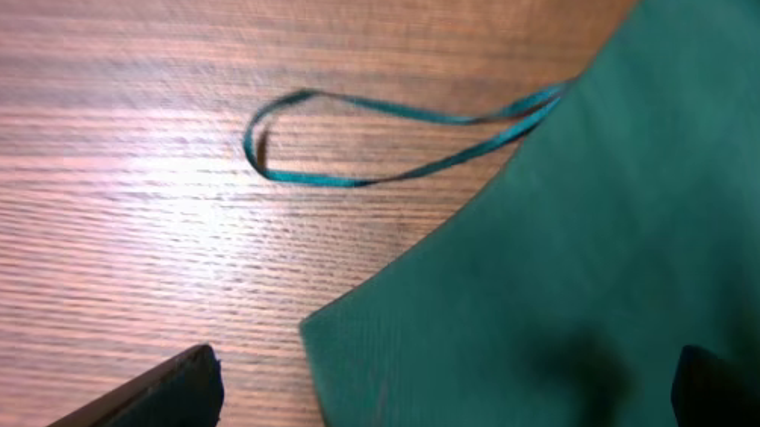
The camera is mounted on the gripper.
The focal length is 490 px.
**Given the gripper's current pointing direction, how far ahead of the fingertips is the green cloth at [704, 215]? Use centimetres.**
6.2

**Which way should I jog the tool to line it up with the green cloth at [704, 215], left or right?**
right

